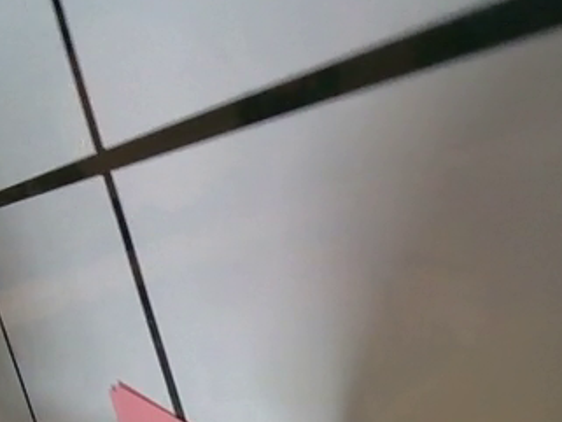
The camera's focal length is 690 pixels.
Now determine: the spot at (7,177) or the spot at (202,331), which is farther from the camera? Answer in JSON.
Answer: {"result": "spot at (7,177)"}
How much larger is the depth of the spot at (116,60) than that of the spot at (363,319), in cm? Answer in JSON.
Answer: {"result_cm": 2.9}
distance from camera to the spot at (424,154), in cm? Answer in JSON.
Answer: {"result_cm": 7.0}
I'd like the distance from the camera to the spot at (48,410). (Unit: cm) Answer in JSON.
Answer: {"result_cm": 19.6}
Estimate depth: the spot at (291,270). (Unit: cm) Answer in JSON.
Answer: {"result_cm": 9.2}
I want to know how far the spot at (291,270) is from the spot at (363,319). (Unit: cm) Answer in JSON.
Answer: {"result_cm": 1.3}
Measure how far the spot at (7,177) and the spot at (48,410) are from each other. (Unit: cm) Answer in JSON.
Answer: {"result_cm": 7.1}
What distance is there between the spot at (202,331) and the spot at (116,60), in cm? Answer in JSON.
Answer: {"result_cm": 4.6}
